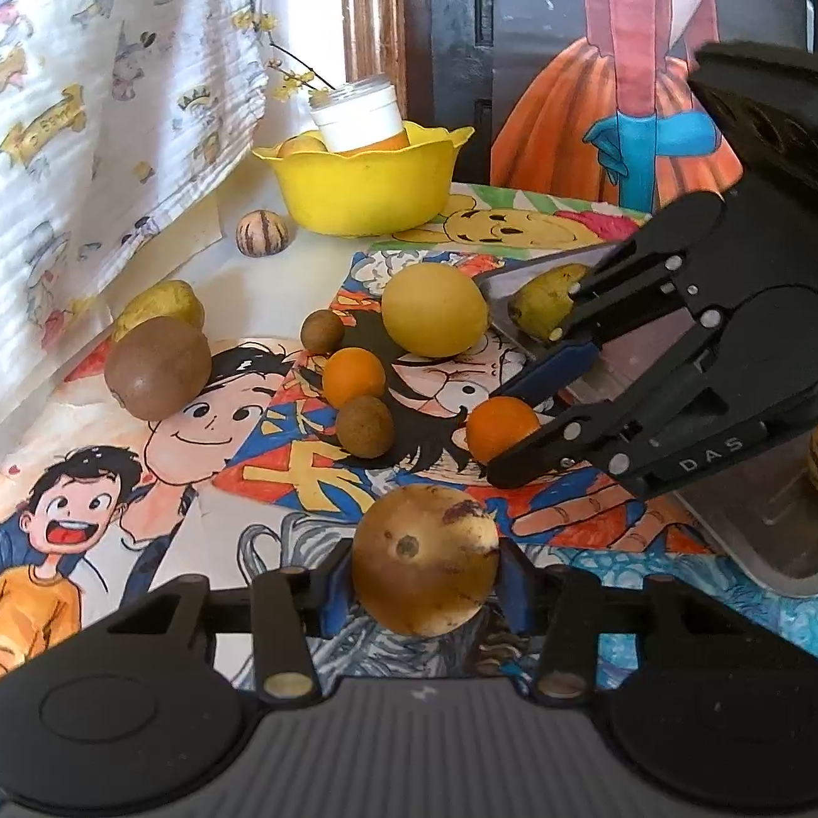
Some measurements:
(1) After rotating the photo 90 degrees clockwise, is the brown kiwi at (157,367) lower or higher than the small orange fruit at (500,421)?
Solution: Higher.
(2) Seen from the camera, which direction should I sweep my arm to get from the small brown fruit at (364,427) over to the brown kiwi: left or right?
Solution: Left.
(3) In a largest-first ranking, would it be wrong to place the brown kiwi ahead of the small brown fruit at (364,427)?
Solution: No.
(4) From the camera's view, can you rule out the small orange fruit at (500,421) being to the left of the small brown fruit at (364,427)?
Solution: Yes.
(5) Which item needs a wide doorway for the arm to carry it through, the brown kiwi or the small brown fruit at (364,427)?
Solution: The brown kiwi.
